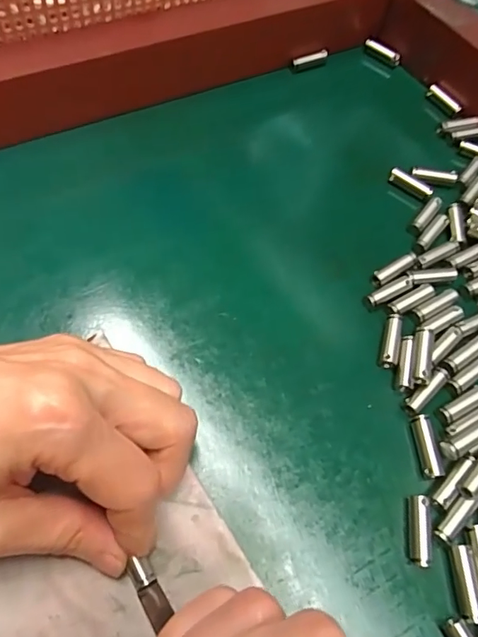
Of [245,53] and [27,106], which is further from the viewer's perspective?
[245,53]

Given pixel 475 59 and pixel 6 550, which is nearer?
pixel 6 550

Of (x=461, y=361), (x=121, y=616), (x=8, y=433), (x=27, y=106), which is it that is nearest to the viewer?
(x=8, y=433)

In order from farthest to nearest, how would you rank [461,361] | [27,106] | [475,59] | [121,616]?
1. [475,59]
2. [27,106]
3. [461,361]
4. [121,616]

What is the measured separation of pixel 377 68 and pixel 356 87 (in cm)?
2.7

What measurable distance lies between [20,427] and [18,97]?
0.604 ft

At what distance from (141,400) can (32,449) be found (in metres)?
0.037

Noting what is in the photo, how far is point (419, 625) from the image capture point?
169 millimetres

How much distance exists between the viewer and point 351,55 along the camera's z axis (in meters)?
0.313

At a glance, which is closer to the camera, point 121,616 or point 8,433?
point 8,433

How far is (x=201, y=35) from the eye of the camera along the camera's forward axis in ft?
0.835

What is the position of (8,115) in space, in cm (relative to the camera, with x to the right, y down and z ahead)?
(-11.7, -10.3, 23.9)

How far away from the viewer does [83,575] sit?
164 mm

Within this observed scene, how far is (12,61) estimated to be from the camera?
0.227 metres

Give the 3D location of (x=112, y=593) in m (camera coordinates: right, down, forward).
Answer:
(-0.044, 0.096, 0.164)

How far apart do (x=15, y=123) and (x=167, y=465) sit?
0.196m

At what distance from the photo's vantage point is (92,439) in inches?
5.13

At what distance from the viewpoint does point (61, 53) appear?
0.233m

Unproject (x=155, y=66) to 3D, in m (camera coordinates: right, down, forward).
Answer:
(-0.045, -0.137, 0.257)

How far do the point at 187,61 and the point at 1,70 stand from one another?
0.096 m

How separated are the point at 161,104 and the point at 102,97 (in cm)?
3.7

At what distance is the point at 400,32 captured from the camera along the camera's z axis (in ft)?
0.983

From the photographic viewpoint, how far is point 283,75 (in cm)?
30.1
